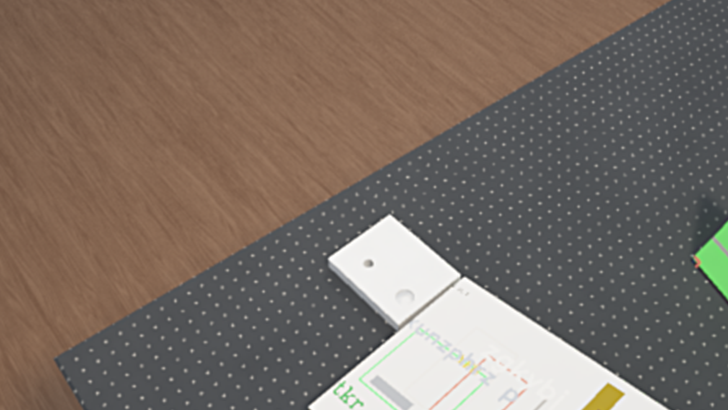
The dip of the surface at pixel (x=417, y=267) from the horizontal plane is 0 degrees.
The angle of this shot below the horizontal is 50 degrees.
